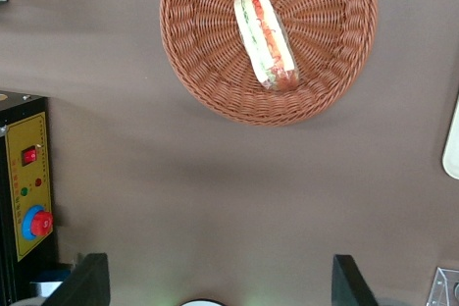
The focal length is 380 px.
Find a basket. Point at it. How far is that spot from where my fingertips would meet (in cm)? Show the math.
Where the fingertips would meet: pixel (223, 260), depth ≈ 16.3 cm
Basket: pixel (198, 46), depth ≈ 57.1 cm
Forward = object depth - fingertip depth = 57.1 - 16.3 = 40.8 cm
Right of the fingertips ≈ -6.8 cm
Down from the fingertips ≈ -19.0 cm
Distance = √(forward² + right² + down²) = √(40.8² + (-6.8)² + (-19.0)²) = 45.5 cm
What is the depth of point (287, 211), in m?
0.66
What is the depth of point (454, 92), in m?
0.56
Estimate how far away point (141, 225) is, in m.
0.70
